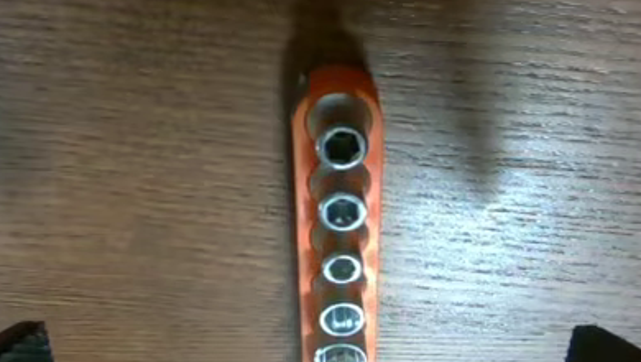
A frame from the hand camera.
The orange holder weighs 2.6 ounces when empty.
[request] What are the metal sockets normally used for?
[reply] Turning nuts and bolts
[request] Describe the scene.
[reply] An orange rail holding a row of shiny metal sockets lies on a brown wood-grain surface. Light reflects off the surface on the right, and dark gripper tips show at the lower left and right edges.
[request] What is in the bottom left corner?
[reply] It is a black fingertip of the gripper.
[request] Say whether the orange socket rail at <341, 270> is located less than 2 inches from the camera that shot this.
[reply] Nope
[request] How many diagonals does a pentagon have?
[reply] A pentagon has five diagonals.
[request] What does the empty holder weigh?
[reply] The empty holder weighs 2.6 ounces.
